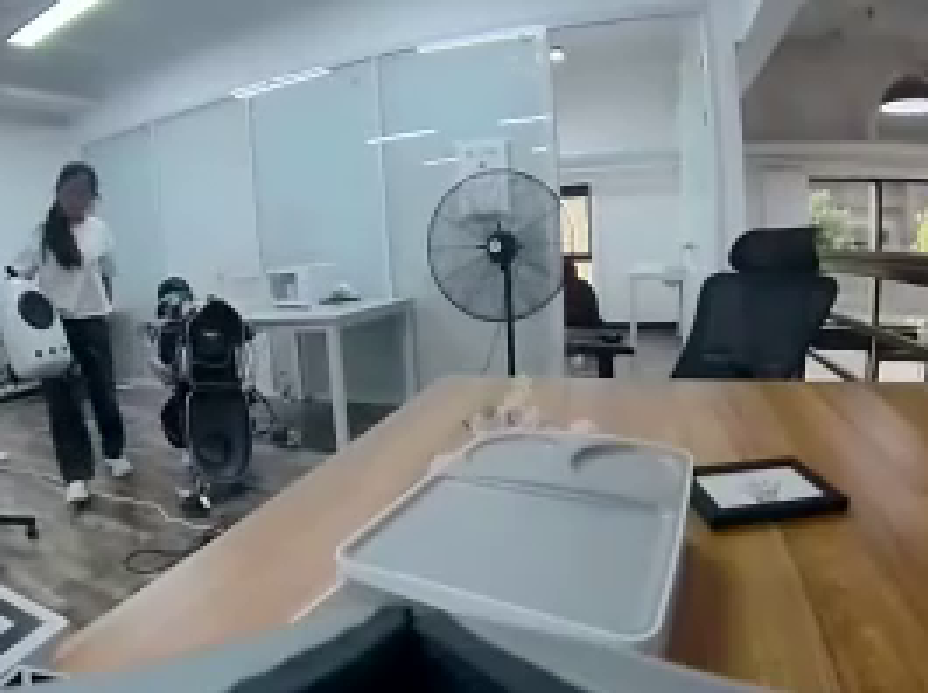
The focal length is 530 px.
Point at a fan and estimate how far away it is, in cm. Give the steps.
Pixel: (488, 243)
Opposite edges: (435, 273), (555, 273)
Apparent size = 555 - 435 = 120 px
True size: about 66.7 cm
Distance = focal length * true size / apparent size = 530 * 66.7 / 120 = 294.6 cm
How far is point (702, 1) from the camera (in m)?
2.242
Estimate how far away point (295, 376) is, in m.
3.649
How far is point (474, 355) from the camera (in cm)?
307.9
